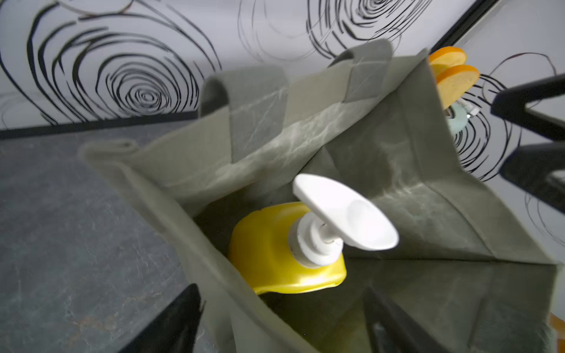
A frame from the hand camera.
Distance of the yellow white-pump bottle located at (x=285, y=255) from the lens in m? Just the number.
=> 0.152
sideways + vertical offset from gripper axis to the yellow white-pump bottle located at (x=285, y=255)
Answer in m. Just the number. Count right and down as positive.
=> (0.004, 0.030)
